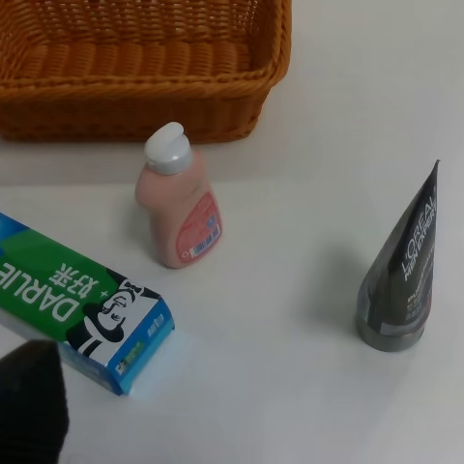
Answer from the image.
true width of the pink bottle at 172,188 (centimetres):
4.8
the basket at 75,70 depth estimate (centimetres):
56.2
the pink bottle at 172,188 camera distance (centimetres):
37.6
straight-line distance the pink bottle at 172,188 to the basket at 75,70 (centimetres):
26.0
